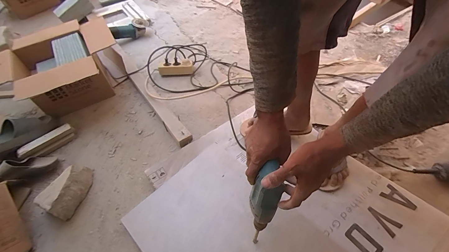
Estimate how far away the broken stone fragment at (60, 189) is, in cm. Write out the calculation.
Opposite edges: (86, 166), (52, 215)
Physical size ≈ 18.4 cm
Apparent size = √((86 − 52)² + (215 − 166)²) = 60 px
Focal length ≈ 240 px
Distance = focal length × physical size / apparent size = 240 × 18.4 / 60 = 73.6 cm
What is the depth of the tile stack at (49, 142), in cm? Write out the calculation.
Opposite edges: (18, 158), (74, 128)
Physical size ≈ 23.2 cm
Apparent size = √((74 − 18)² + (158 − 128)²) = 64 px
Distance = focal length × physical size / apparent size = 240 × 23.2 / 64 = 87.0 cm
